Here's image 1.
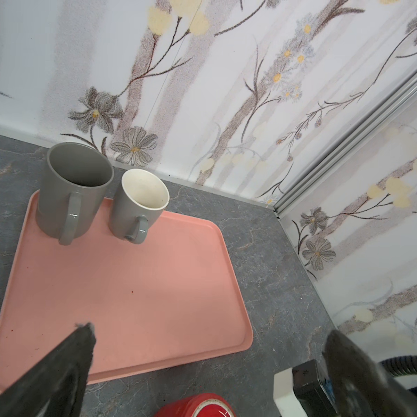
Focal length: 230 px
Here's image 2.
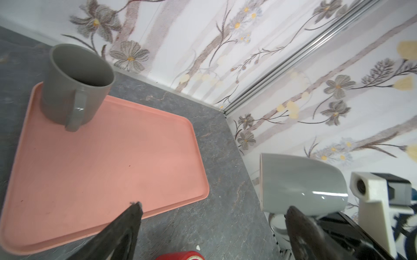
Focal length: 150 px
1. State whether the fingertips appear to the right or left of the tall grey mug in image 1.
right
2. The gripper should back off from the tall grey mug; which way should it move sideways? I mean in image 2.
right
